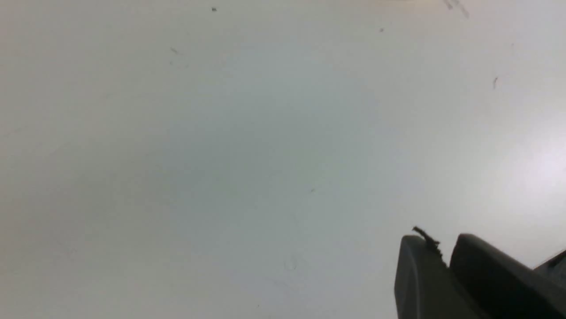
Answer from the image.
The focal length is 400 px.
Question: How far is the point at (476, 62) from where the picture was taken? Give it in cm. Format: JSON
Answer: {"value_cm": 46.6}

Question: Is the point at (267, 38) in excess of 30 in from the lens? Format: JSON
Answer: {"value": false}

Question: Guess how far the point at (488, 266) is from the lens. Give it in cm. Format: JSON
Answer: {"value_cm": 9.8}

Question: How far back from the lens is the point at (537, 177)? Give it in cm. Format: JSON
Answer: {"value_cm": 42.6}

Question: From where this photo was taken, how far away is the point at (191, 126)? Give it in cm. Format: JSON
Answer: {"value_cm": 36.2}

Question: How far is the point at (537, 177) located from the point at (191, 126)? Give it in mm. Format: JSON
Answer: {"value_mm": 362}

